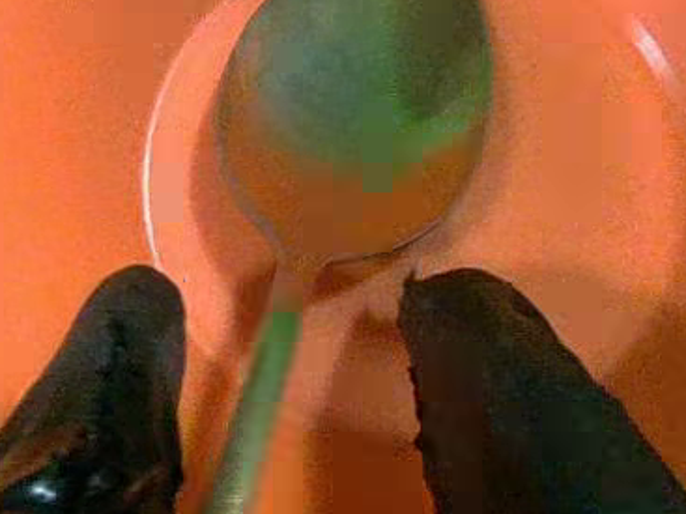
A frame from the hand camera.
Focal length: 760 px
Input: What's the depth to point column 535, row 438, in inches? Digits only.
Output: 2.7
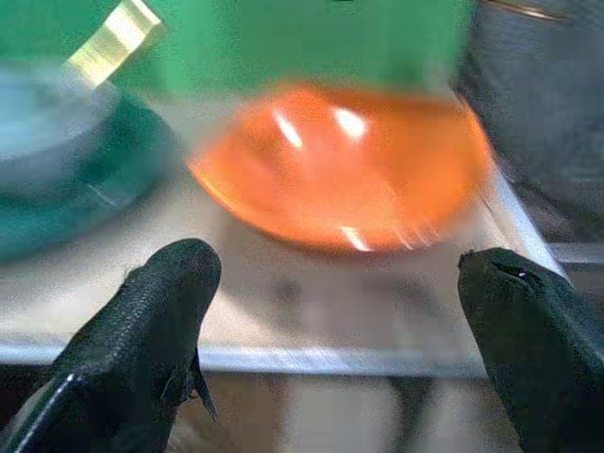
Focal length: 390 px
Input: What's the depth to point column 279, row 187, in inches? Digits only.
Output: 10.9
